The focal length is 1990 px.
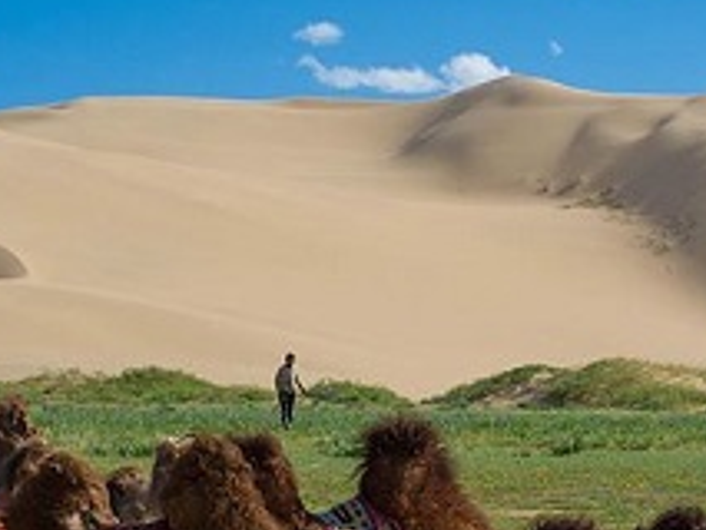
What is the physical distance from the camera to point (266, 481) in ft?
29.1

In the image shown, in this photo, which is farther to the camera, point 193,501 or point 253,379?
point 253,379

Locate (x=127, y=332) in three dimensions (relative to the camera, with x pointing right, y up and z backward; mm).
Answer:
(-8588, -2584, -75448)

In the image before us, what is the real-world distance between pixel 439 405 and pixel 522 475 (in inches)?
1274

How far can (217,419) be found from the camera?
41.6 m

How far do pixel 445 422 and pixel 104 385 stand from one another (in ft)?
53.5

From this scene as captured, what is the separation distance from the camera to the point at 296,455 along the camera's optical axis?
1199 inches

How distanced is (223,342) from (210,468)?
68169 millimetres

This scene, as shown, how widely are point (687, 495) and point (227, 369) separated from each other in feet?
164

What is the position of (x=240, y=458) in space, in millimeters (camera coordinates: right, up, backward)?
(-497, -855, -8739)

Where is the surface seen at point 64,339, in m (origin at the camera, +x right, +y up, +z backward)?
(-10.55, -2.72, -72.31)

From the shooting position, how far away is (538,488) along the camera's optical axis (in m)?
23.7

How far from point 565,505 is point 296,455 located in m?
9.54

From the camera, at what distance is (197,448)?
28.7 ft

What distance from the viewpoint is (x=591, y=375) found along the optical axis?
6148 cm

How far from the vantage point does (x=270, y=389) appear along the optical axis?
6491cm

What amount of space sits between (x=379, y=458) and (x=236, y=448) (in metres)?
0.92

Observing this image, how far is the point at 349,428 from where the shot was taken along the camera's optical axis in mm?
39125

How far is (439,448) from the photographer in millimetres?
9554
